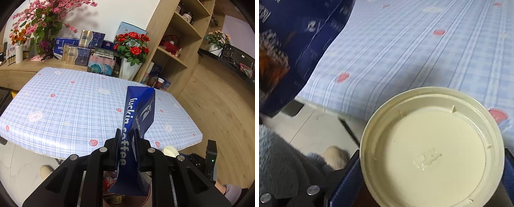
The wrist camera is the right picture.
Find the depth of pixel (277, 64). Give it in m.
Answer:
It's roughly 0.152 m from the lens.
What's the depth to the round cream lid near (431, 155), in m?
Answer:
About 0.113 m.
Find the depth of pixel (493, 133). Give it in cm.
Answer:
10.0 cm.
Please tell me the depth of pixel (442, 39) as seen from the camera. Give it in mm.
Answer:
The camera is 327 mm from pixel (442, 39).
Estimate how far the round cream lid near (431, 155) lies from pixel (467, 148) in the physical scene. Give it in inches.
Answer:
approx 0.9 in
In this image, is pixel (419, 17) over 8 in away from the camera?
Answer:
Yep
